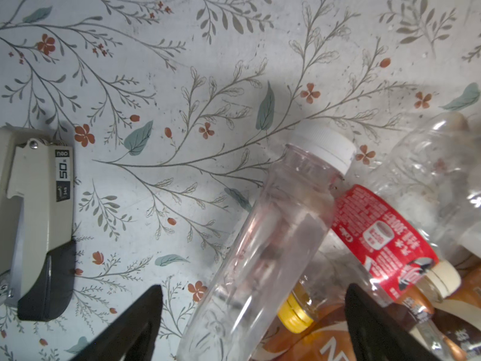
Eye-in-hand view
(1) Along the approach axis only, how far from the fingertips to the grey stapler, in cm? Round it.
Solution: 6
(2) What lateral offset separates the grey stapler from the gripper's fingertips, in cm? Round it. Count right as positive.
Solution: -19
